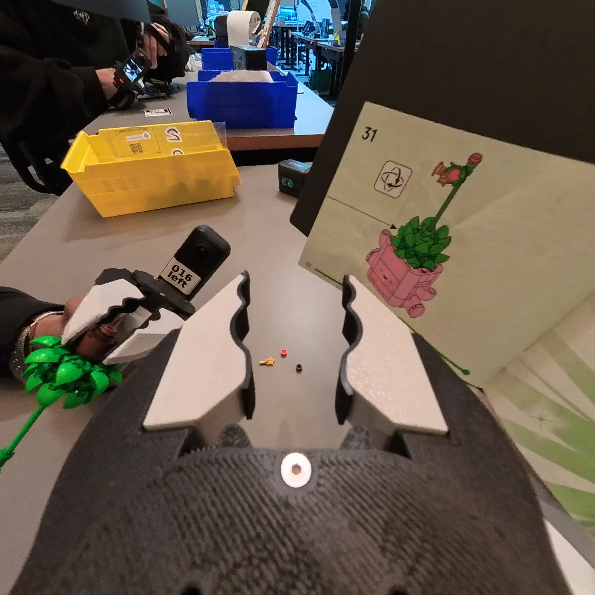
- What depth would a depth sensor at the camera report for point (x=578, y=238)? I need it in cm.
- 10.3 cm.
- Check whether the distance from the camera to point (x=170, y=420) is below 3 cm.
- No.
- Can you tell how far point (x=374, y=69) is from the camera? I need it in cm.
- 17.1 cm.
